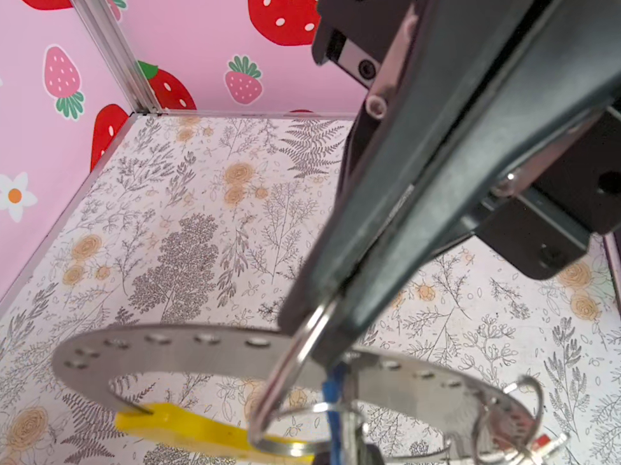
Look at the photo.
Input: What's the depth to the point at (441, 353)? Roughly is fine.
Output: 43 centimeters
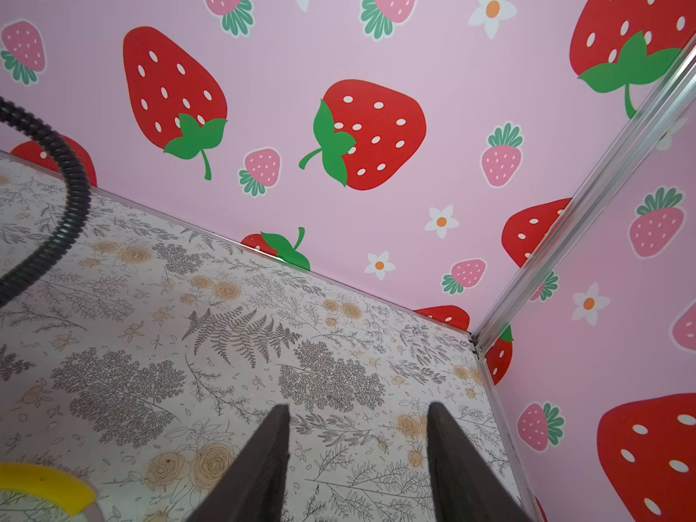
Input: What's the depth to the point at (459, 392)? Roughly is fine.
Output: 49 centimeters
